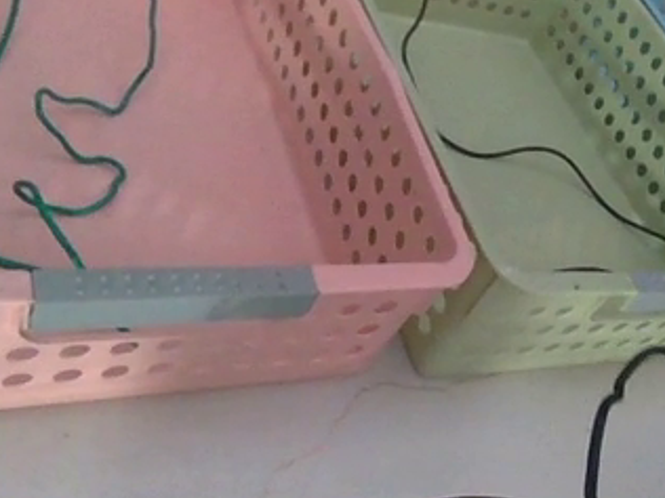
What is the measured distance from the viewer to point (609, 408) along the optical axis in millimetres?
378

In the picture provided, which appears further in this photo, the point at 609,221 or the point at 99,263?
the point at 609,221

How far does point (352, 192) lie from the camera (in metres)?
0.357

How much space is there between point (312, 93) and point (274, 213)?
0.201 ft

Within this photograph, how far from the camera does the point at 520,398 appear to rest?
0.365 m

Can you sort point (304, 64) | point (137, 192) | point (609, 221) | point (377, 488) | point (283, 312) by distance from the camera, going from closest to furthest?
1. point (283, 312)
2. point (377, 488)
3. point (137, 192)
4. point (304, 64)
5. point (609, 221)

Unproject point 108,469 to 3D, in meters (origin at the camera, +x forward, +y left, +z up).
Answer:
(0.284, 0.073, -0.073)

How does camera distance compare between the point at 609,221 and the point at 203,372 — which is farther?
the point at 609,221

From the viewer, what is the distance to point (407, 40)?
0.515 metres

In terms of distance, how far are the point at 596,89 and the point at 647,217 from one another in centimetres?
9.6

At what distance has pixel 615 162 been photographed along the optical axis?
19.71 inches

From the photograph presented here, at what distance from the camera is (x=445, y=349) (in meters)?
0.335

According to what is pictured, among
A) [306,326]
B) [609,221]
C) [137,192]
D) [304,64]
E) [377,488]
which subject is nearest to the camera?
[306,326]

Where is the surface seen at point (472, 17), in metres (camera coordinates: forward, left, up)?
(0.549, -0.095, 0.156)

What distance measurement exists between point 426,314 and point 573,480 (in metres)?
0.097

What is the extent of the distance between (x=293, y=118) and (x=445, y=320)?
13.9 cm

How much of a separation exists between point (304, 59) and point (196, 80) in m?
0.057

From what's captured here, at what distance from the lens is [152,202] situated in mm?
361

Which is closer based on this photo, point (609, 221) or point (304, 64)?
point (304, 64)

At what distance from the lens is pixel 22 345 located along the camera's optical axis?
0.251 meters

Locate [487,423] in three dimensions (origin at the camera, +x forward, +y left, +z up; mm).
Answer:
(349, -66, -75)

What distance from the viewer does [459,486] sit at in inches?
12.77

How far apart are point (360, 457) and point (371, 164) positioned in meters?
0.119
